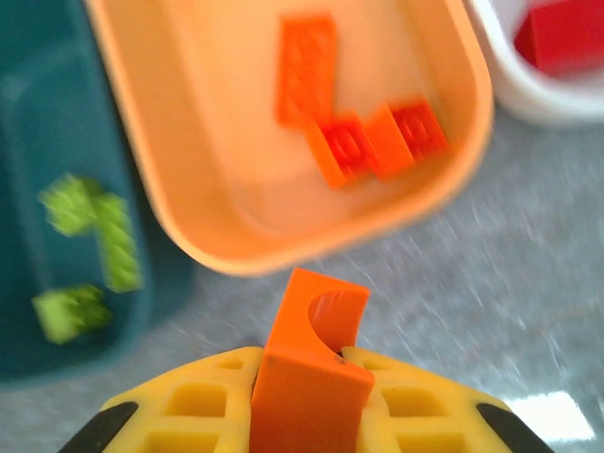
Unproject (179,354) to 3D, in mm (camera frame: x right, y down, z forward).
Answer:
(-90, 93, 261)

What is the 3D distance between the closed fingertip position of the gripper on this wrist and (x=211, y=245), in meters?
0.11

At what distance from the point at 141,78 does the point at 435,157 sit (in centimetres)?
16.8

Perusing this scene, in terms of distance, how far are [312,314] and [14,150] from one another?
327mm

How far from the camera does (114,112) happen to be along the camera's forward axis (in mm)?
199

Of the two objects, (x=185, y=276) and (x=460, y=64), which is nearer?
(x=460, y=64)

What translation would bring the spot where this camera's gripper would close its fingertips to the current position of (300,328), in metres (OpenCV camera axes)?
(-0.001, -0.014, -0.020)

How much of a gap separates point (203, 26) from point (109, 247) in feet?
0.55

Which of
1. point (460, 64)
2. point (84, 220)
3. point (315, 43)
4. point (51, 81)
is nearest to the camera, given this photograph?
point (460, 64)

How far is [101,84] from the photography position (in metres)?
0.20

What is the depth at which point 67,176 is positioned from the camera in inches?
11.22

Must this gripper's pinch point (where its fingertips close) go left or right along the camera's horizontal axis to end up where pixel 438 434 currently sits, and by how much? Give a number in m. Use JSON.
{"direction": "right", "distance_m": 0.020}

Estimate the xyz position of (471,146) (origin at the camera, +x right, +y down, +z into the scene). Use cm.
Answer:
(6.5, -3.0, 14.5)

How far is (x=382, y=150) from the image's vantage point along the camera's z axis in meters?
0.19

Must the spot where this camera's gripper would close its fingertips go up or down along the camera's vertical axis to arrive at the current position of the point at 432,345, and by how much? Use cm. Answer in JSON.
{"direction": "down", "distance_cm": 3.6}

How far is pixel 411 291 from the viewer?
8.50 inches

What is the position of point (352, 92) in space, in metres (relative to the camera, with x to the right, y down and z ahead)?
(0.028, -0.078, 0.220)

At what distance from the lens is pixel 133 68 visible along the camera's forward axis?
0.668ft

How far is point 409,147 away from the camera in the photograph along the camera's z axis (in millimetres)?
189

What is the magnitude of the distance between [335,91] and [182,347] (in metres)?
0.20

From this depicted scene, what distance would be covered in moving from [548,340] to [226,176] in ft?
0.69

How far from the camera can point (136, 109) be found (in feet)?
0.64

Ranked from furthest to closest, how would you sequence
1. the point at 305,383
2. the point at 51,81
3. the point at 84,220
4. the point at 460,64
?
the point at 51,81, the point at 84,220, the point at 460,64, the point at 305,383

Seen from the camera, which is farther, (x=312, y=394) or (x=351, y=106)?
(x=351, y=106)

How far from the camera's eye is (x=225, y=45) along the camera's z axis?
0.800 feet

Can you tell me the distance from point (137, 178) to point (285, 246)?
90 mm

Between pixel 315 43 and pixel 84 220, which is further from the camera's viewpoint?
pixel 84 220
